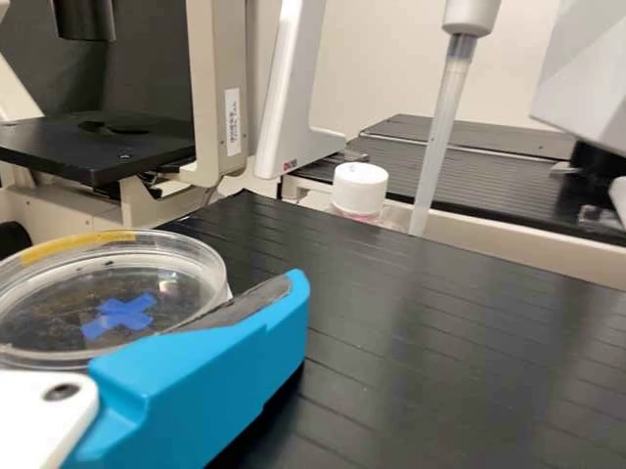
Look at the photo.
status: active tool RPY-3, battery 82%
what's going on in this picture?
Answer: a blue-tipped gripper is next to a clear round dish with a blue cross on it, on a black surface with lab equipment, a pipette tip and a bottle behind.
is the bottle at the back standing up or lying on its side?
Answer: it's standing upright.
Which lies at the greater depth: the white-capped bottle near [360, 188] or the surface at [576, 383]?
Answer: The white-capped bottle near [360, 188] is more distant.
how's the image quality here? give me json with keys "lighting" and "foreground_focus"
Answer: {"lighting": "bright indoor", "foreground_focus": "slightly soft"}
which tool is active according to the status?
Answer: the active tool is RPY-3.
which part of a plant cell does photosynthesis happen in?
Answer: the chloroplasts
